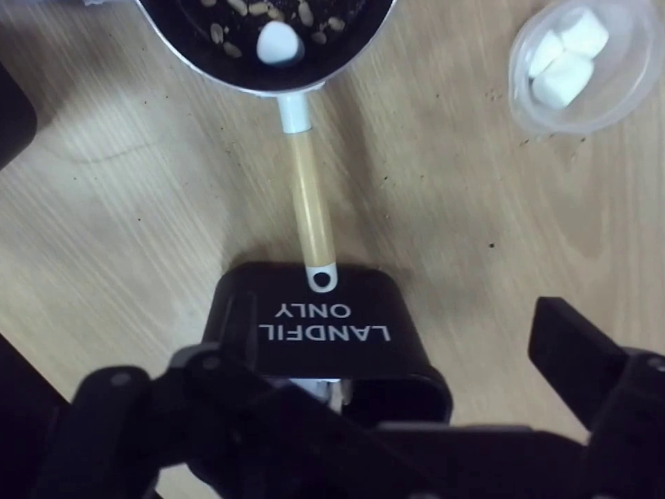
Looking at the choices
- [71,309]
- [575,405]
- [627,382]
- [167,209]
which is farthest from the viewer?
[71,309]

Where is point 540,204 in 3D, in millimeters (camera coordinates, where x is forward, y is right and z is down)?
(466, 185, -40)

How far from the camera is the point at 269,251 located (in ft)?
1.562

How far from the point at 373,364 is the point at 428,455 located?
26.0cm

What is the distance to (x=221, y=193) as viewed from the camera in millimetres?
443

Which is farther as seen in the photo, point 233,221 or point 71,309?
point 71,309

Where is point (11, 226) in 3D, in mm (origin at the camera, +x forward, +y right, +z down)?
(446, -292, -20)

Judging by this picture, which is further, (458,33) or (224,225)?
(224,225)

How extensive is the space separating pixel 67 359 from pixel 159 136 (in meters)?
0.276

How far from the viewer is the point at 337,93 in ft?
1.331

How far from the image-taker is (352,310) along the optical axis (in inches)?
15.64

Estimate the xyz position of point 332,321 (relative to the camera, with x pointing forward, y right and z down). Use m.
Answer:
(0.385, 0.000, 0.054)

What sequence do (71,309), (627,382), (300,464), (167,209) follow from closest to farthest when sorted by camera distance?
(300,464) < (627,382) < (167,209) < (71,309)

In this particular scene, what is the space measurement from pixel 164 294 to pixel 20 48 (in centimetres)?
24.1

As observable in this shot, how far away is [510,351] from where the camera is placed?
55.1 cm

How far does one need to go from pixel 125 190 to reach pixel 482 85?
310 mm

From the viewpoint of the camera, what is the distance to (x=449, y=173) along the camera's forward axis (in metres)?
0.445

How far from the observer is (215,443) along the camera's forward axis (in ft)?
0.376

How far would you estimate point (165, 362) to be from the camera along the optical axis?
53.8cm

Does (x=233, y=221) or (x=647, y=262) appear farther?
(x=647, y=262)

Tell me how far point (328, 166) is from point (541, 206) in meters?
0.195

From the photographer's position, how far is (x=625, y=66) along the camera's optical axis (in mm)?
365

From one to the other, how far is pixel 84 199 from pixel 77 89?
0.096 metres
